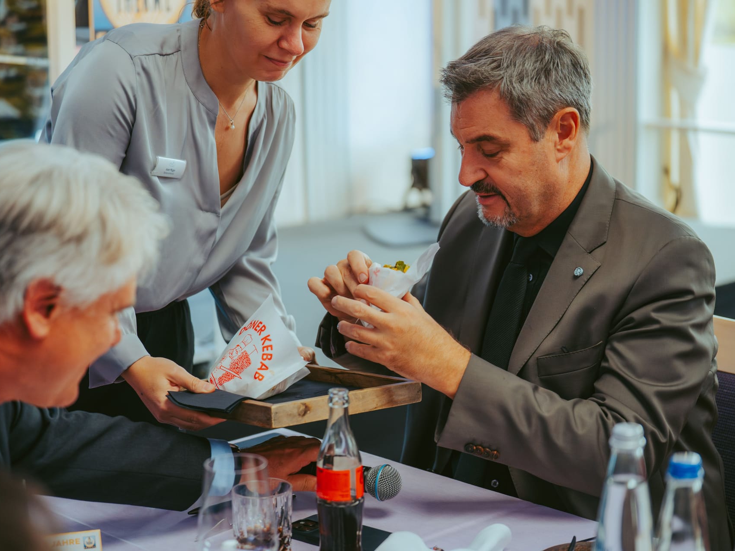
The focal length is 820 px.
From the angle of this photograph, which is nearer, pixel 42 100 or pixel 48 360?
pixel 48 360

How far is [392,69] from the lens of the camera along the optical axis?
16.3ft

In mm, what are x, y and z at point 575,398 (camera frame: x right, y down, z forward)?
(408, 242, 1626)

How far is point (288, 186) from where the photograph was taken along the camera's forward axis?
4380 millimetres

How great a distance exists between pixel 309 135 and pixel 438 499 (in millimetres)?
3181

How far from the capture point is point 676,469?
0.89m

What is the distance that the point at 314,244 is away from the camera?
457 centimetres

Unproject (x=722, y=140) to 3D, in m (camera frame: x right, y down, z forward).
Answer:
(2.82, -1.07, 6.59)

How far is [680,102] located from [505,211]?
5489 mm

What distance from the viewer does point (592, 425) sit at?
1511mm

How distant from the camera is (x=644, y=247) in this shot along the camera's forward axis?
66.1 inches

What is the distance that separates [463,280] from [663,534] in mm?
1137

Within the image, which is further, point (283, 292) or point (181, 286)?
point (283, 292)

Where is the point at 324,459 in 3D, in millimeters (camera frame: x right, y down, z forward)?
(-63, 270, 1208)

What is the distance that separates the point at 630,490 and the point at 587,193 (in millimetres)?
971

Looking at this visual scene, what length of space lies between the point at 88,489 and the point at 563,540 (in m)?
0.83

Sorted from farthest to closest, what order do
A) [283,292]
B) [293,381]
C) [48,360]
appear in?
[283,292] > [293,381] > [48,360]

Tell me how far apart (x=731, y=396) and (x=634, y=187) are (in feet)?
16.8

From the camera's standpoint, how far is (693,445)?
1.68 metres

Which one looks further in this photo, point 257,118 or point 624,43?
point 624,43

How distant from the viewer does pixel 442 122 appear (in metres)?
5.25

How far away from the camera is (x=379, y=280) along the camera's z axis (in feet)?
5.37

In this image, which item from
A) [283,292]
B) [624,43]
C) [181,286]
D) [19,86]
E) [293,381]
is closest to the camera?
[293,381]
